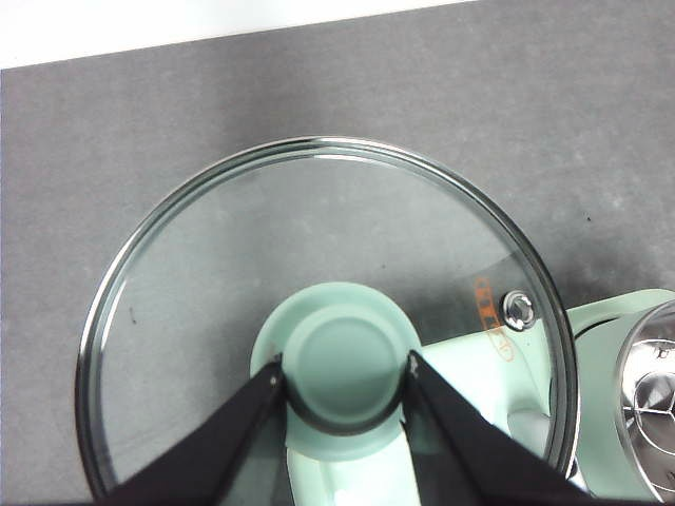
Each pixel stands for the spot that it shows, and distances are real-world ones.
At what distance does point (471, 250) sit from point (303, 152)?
337 mm

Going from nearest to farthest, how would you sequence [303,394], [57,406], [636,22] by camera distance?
[303,394]
[57,406]
[636,22]

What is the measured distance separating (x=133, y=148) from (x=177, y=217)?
0.362 metres

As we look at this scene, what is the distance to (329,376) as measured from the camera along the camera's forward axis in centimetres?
11.0

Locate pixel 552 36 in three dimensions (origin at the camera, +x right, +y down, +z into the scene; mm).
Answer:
(244, -257, 568)

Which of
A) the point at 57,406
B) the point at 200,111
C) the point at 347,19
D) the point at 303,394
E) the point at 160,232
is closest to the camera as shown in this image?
the point at 303,394

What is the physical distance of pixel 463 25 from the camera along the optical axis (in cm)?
56.1

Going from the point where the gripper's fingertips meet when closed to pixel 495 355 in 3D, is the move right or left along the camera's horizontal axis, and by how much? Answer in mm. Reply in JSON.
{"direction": "right", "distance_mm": 109}

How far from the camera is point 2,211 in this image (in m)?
0.442

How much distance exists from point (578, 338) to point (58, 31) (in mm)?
551

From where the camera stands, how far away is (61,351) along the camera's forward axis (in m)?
0.411

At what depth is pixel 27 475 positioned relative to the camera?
38.1 centimetres

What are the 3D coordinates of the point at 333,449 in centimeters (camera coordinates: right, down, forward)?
(-0.3, 4.6, 11.3)

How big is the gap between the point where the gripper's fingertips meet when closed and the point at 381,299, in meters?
0.020

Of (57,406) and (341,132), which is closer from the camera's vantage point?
(57,406)

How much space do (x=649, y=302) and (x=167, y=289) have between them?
0.451 m

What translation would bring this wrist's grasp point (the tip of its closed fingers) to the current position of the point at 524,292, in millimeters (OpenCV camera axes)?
(64, -15, 51)

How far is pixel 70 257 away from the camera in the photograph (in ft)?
1.430

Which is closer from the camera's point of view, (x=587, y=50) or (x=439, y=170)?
(x=439, y=170)

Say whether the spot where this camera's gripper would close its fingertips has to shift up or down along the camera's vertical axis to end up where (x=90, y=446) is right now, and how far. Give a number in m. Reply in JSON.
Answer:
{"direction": "down", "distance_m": 0.028}

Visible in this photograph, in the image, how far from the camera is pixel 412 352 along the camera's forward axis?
116 mm

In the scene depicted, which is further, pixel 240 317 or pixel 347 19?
pixel 347 19

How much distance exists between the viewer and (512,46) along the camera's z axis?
0.558 m

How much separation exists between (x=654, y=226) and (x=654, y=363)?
0.204 meters

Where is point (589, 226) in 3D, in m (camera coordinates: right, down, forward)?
(0.252, -0.028, 0.497)

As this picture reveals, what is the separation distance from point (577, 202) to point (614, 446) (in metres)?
0.275

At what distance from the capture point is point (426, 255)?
18.53 inches
